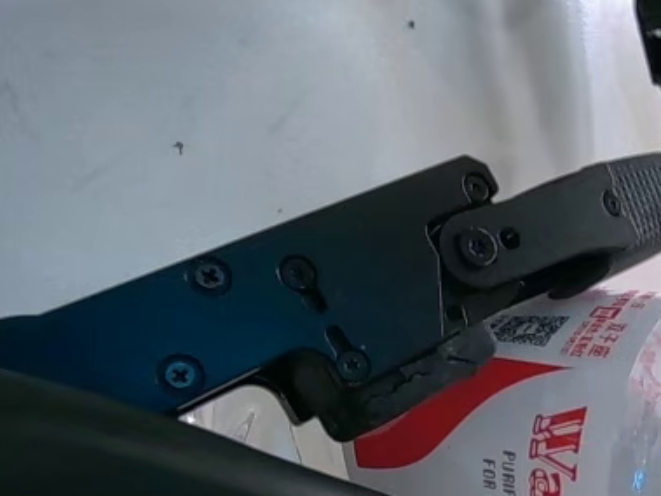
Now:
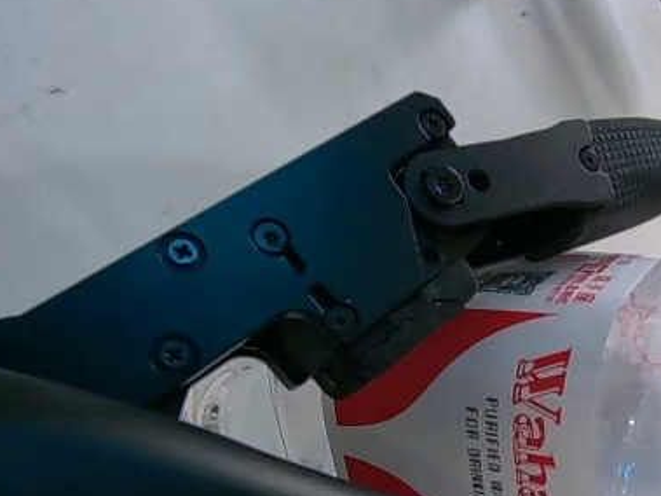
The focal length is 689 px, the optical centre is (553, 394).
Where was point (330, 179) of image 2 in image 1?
moved
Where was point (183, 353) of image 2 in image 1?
on the gripper
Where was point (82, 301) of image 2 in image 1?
on the gripper
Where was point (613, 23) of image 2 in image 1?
[581, 87]
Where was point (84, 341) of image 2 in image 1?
on the gripper
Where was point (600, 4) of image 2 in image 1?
[571, 55]
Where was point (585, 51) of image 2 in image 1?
[526, 112]
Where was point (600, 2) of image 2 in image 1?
[572, 53]
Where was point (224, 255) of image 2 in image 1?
on the gripper
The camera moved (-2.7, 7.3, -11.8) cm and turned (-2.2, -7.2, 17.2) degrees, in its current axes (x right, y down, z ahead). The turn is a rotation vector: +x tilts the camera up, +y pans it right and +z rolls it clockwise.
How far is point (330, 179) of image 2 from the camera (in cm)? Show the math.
Match in image 1: it moved, so can't triangulate
Depth ≈ 8.0 cm
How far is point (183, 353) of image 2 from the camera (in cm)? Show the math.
Match in image 1: it moves with the camera, so can't triangulate
Depth ≈ 7.1 cm
